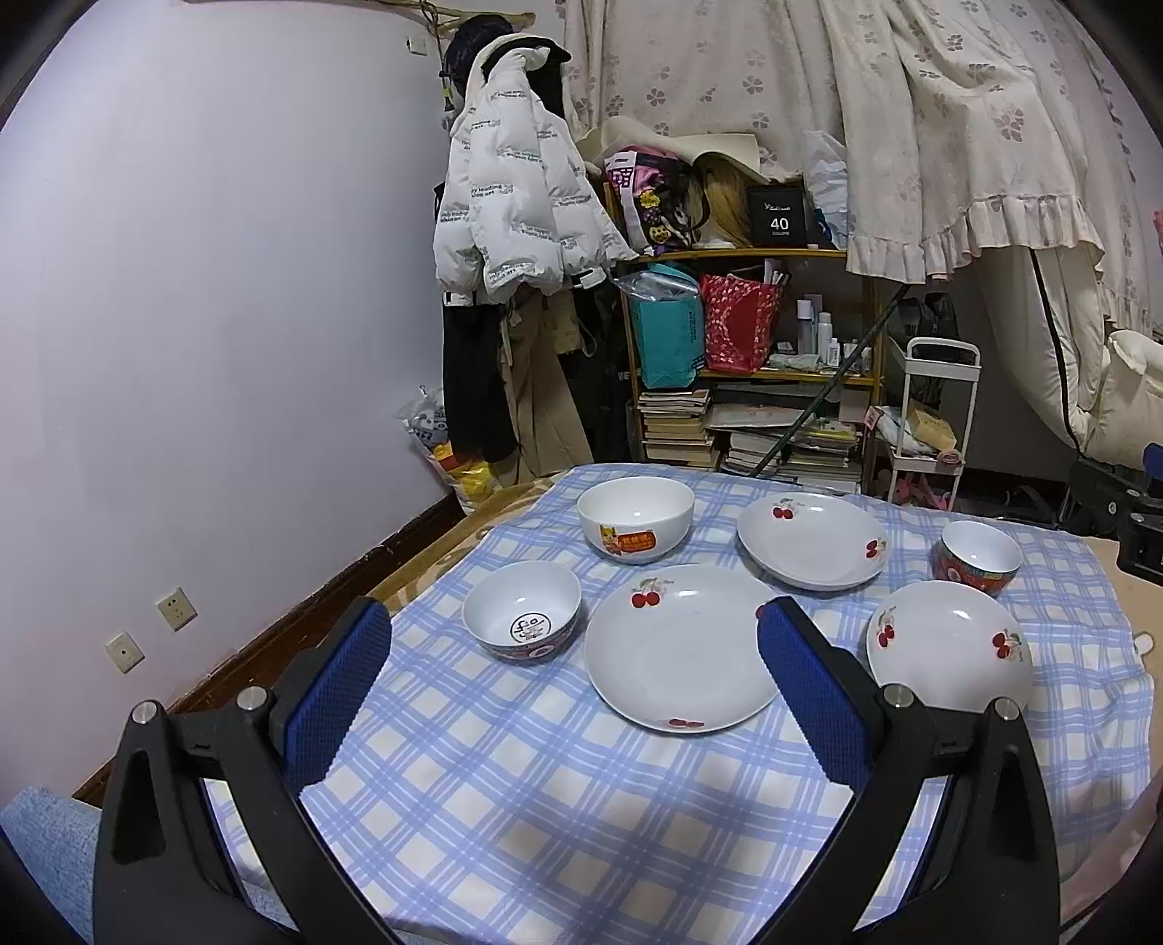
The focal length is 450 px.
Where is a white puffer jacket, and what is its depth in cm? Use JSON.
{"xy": [522, 214], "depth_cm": 82.8}
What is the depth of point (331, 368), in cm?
105.2
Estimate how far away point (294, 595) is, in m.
1.033
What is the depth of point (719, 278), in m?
1.015
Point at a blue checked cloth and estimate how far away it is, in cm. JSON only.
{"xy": [486, 802], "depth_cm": 26.3}
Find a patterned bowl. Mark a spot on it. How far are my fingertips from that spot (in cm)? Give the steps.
Where the fingertips would meet: pixel (574, 590), depth ~ 13.1 cm
Patterned bowl: pixel (522, 608), depth ~ 44.1 cm
Ahead = object depth - fingertip depth = 44.1 - 13.1 = 31.0 cm
Right of the fingertips ~ -5.3 cm
Down from the fingertips ~ 10.4 cm
Total distance = sqrt(ahead**2 + right**2 + down**2) = sqrt(31.0**2 + (-5.3)**2 + 10.4**2) = 33.1 cm
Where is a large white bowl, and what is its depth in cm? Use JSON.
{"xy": [619, 526], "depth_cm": 45.6}
